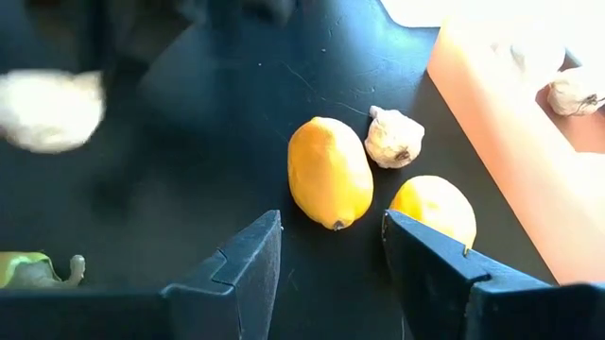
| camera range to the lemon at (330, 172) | 17.5 cm. |
